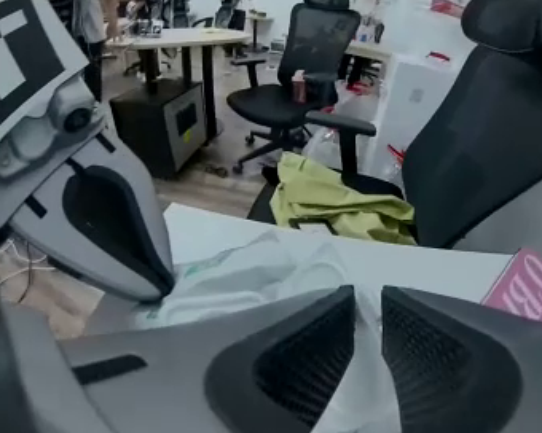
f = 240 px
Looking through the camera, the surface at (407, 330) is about 9.7 cm away.
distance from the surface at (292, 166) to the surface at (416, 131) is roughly 62.0 cm
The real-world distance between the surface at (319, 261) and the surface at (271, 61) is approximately 468.6 cm.
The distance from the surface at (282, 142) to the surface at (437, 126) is 113.7 cm.
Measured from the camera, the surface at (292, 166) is 76.7 cm away.
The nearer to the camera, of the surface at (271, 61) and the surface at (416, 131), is the surface at (416, 131).
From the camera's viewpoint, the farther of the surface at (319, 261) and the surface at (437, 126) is the surface at (437, 126).
